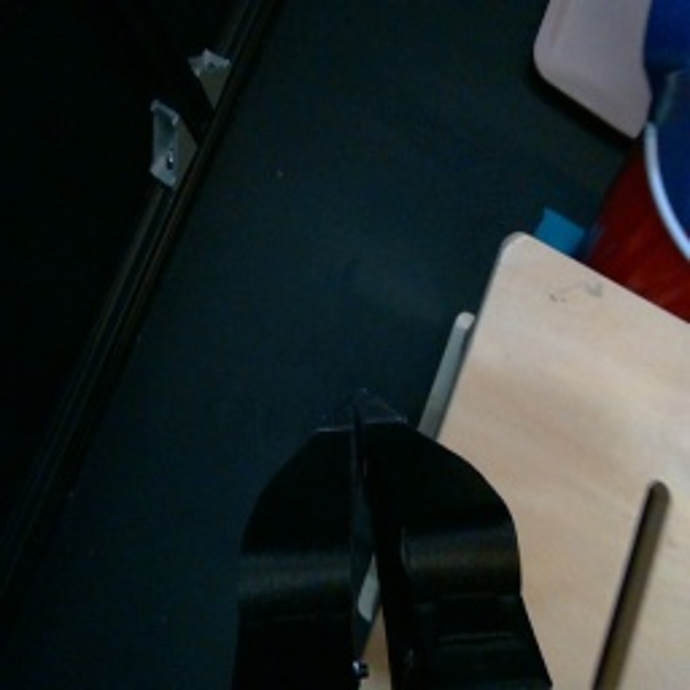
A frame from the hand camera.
camera-to-spot at 98,497 distance: 31.5 centimeters.
the spot at 532,181 to the spot at 486,119 straight line: 5.4 centimeters.
measured depth of the spot at 602,41: 33.9 centimeters.
depth at the spot at 486,119: 34.4 centimeters.
the spot at 314,335 observed depth: 32.5 centimeters.
the spot at 168,332 z distance from camera: 33.3 centimeters.
depth reading for the spot at 532,181: 33.3 centimeters.
the spot at 181,497 z distance from camera: 31.2 centimeters.
